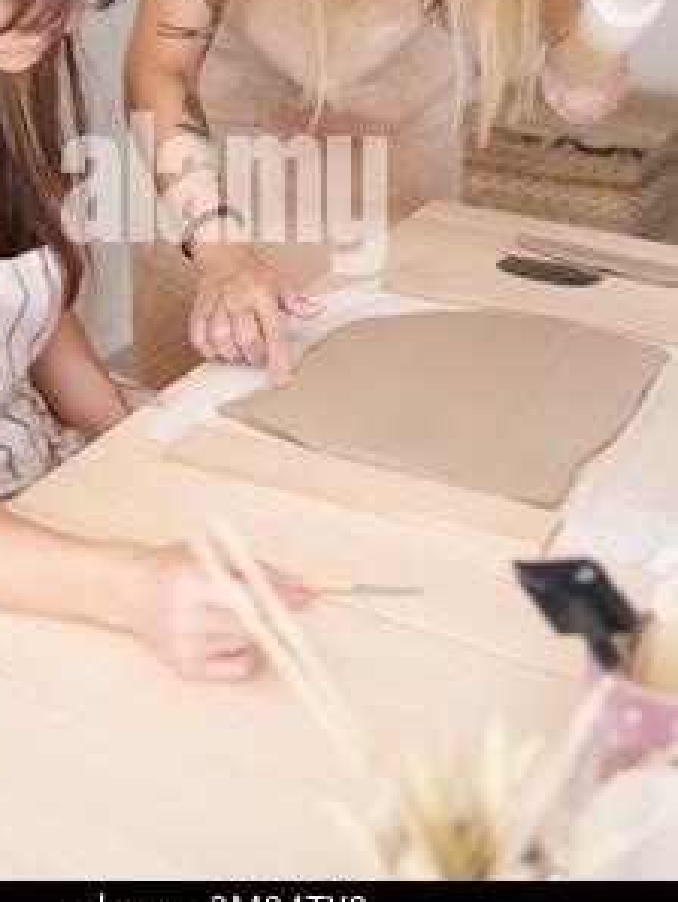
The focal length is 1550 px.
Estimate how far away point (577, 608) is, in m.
0.73
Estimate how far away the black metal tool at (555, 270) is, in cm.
140.7
